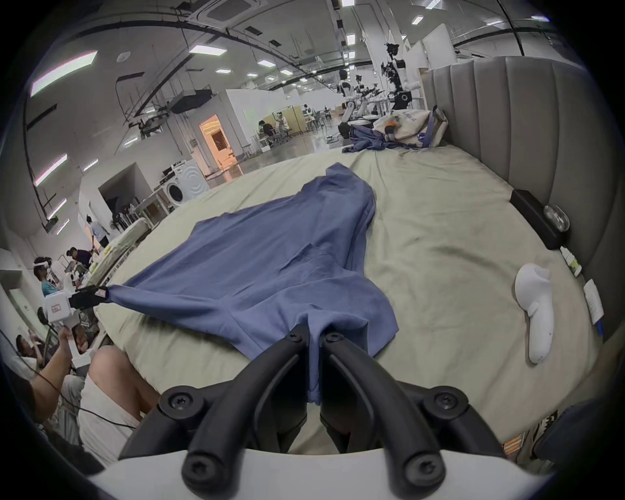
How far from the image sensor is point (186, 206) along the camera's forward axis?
1.108 meters

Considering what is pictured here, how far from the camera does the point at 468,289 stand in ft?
0.580

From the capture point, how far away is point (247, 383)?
0.057m

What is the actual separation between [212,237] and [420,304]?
48.9 centimetres

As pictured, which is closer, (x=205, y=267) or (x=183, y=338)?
(x=183, y=338)

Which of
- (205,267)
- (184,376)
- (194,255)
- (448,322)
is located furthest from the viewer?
(194,255)

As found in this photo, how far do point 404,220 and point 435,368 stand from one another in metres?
0.250

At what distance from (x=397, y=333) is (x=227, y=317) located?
0.692 feet

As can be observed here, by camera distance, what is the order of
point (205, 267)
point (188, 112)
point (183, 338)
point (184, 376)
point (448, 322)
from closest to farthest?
1. point (448, 322)
2. point (184, 376)
3. point (183, 338)
4. point (205, 267)
5. point (188, 112)

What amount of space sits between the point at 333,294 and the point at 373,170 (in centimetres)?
46.6

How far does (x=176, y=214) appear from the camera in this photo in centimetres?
108.7

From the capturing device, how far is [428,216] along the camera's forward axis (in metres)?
0.294

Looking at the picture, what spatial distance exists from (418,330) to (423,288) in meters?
0.057

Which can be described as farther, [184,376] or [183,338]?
[183,338]

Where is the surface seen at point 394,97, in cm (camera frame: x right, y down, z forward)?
(105.1, -196.1, 169.5)

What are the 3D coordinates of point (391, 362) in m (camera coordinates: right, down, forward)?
(0.081, 0.115, 0.156)

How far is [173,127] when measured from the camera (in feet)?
16.017

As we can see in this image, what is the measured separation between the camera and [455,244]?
0.232m

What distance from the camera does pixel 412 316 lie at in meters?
0.185

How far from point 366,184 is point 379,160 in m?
0.250

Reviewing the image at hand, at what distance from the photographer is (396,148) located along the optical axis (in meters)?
0.637

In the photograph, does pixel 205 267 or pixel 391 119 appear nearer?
pixel 205 267

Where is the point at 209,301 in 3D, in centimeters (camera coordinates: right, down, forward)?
(-15.5, 7.8, 24.7)
